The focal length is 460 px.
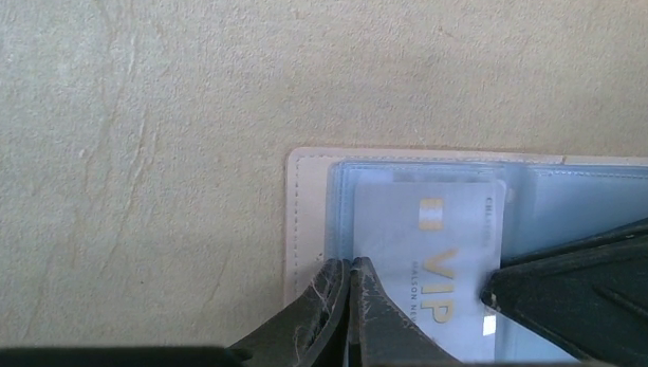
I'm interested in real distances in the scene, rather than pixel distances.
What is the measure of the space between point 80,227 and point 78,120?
1.23 inches

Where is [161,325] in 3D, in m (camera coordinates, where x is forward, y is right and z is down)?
(0.150, -0.051, 0.045)

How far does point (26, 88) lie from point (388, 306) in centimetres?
11.2

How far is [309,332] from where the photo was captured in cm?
8.3

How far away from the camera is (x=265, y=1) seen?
0.138 metres

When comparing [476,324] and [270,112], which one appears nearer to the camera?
[270,112]

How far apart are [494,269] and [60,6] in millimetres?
158

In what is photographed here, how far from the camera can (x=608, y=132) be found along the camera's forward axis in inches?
6.58

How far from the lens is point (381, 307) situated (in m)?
0.096

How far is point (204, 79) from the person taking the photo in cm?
13.9

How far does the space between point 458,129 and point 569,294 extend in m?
0.067

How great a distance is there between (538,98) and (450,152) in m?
0.040

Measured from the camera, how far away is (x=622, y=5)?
159 millimetres

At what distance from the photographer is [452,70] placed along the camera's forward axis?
0.152 meters

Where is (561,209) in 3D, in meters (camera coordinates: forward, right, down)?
(0.166, 0.092, 0.010)

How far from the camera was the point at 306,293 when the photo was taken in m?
0.107

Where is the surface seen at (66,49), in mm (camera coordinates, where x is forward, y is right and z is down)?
(131, -69, -36)

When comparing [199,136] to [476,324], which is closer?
[199,136]

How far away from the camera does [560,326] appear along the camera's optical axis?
0.464ft

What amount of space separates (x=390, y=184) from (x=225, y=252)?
0.058 metres
